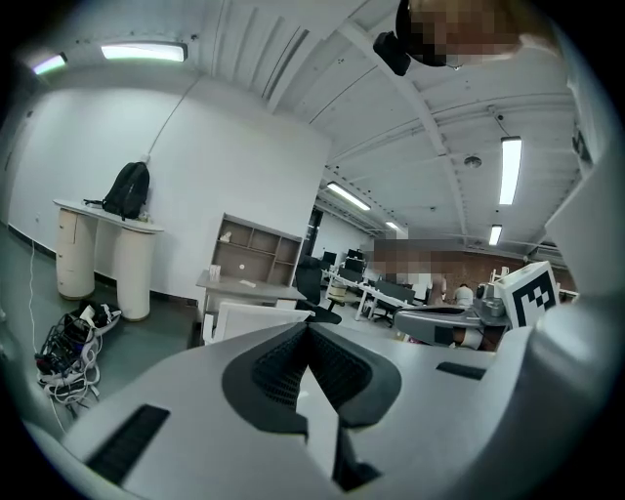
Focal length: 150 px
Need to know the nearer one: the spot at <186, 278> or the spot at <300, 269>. The spot at <186, 278> is nearer the lens.
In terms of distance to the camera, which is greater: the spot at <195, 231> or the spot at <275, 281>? The spot at <275, 281> is further.
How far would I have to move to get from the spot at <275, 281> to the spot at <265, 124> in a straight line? Roughly 1.90 metres in a straight line.
